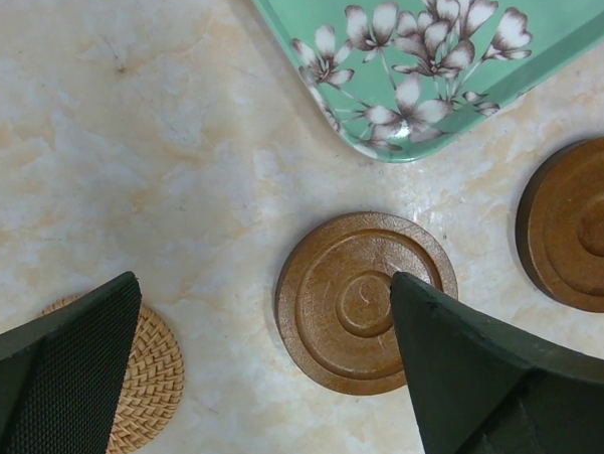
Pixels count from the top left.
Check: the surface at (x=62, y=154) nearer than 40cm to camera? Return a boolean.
True
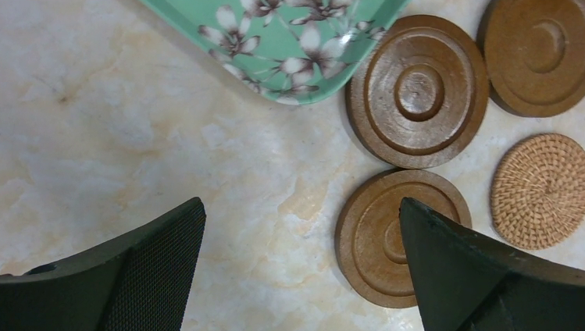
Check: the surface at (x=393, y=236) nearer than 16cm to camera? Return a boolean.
False
